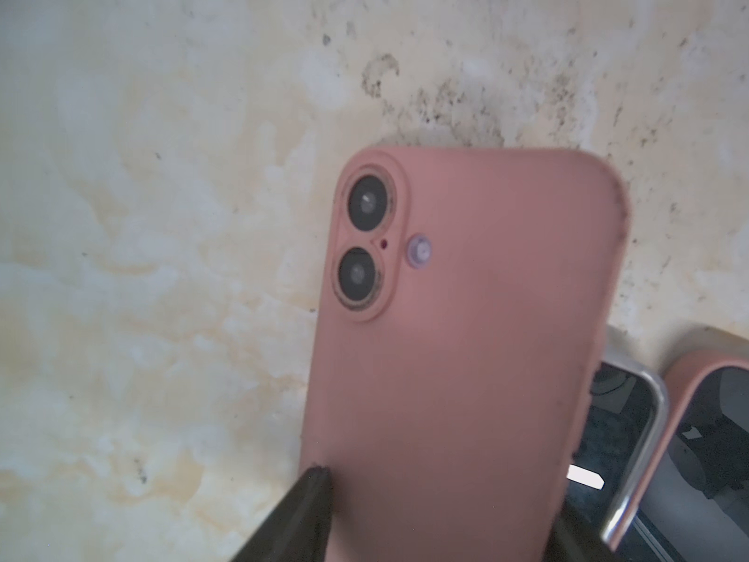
Quick one: lateral offset from the jaws to the pink-cased phone at (698, 363)? [cm] 8.9 centimetres to the right, roughly.
What distance separates the pink-cased phone at (698, 363) from the camera? [cm] It's roughly 9.8 centimetres from the lens.
